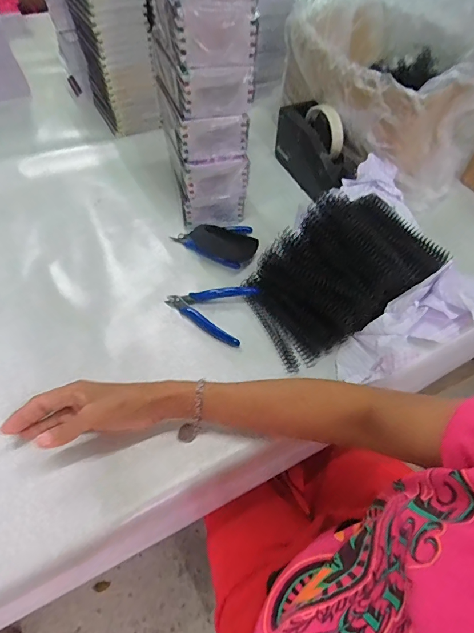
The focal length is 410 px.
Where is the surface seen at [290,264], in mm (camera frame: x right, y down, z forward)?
(72, -68, 538)

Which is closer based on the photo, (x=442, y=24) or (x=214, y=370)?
(x=214, y=370)

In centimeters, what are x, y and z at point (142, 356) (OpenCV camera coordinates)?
(-12.0, 5.3, 53.1)

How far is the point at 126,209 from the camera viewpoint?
666 mm

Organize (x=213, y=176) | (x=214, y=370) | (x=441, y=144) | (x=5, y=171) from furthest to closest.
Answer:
1. (x=5, y=171)
2. (x=441, y=144)
3. (x=213, y=176)
4. (x=214, y=370)

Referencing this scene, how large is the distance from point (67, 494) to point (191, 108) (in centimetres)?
46.0

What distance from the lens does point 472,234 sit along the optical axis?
68.4 centimetres

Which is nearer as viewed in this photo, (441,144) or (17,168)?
(441,144)

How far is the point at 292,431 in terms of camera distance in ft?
1.373

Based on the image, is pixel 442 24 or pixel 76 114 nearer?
pixel 442 24

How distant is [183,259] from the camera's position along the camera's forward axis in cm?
61.5

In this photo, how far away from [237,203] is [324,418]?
1.216ft

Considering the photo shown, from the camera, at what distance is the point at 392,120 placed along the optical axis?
596 mm

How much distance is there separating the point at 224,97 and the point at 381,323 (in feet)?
1.125

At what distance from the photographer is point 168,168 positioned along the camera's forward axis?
72.0 centimetres

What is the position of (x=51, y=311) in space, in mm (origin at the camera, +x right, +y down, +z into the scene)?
(-245, -5, 562)

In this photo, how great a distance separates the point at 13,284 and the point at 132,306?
16.5 cm

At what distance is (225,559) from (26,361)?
38.1cm

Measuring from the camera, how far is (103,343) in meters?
0.537

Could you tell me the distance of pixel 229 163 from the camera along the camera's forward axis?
22.60 inches

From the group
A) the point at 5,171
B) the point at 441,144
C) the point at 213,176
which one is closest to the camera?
the point at 213,176

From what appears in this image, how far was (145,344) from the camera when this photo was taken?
54.1 cm

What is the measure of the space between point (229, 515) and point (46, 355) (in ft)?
1.100
